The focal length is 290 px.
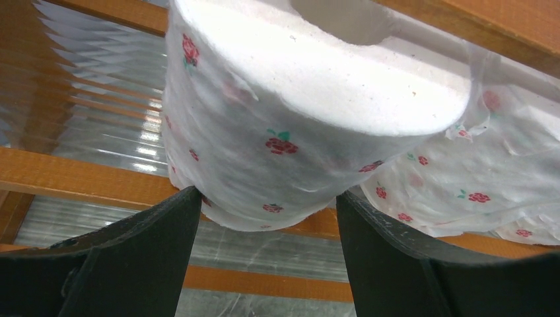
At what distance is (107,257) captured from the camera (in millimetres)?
69

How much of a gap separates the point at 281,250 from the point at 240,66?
0.946 ft

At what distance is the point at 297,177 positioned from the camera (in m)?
0.101

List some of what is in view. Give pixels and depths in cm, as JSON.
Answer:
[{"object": "rose-print roll", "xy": [284, 132], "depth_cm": 8.1}]

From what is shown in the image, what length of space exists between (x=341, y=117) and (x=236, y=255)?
0.271m

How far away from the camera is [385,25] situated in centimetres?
9.0

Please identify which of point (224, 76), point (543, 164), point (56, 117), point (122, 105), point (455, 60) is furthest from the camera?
point (122, 105)

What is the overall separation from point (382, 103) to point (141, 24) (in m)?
0.188

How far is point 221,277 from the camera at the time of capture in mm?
280

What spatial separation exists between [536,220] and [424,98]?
0.195 m

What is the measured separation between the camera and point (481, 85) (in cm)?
11.6

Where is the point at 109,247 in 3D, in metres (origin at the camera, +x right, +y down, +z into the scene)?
(-0.043, 0.022, 0.071)

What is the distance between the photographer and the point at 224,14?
0.074m

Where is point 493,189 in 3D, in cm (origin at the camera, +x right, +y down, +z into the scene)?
(10.8, 1.5, 14.2)

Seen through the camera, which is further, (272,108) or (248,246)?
(248,246)

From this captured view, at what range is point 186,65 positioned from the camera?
0.259 ft

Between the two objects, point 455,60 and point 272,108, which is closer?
point 272,108

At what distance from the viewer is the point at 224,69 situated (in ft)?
0.234
